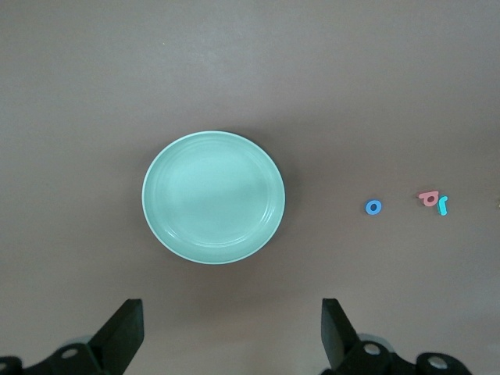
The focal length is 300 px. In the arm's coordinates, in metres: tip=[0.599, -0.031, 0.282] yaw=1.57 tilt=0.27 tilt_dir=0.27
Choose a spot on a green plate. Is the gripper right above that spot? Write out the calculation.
Green plate: at (212, 198)
Going straight down, the gripper lands at: (230, 168)
Error right in the image ≈ -0.027 m
Error up in the image ≈ -0.043 m
Image right, in the arm's axes = (cos(yaw), sin(yaw)) = (cos(1.57), sin(1.57)) = (0.001, 1.000)
Image up, in the arm's axes = (-sin(yaw), cos(yaw)) = (-1.000, 0.001)
Move = error right × image right + error up × image up = -0.027 × (0.001, 1.000) + (-0.043) × (-1.000, 0.001) = (0.043, -0.027) m
New position = tip + move = (0.599, -0.031) + (0.043, -0.027) = (0.642, -0.058) m
Distance to move = √(0.043² + (-0.027)²) = 0.051 m
Lined up (within 0.02 m)? 0.051 ≥ 0.02, so no
